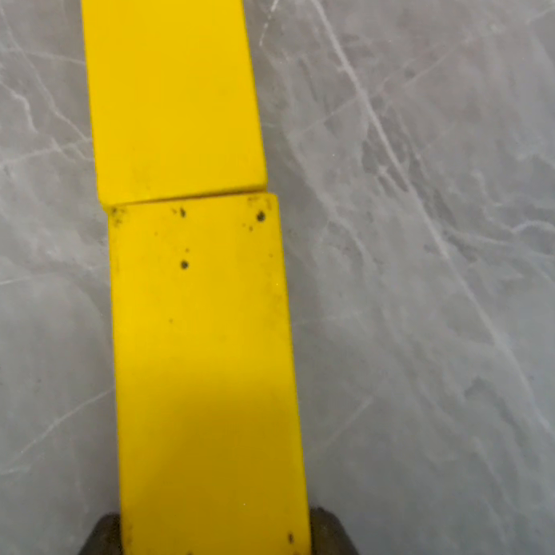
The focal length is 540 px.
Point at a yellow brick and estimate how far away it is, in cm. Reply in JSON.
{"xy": [213, 481], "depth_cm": 8.9}
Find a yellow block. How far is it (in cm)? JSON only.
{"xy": [165, 37], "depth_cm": 10.2}
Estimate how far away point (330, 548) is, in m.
0.083
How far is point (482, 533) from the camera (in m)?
0.100
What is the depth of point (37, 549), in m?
0.101
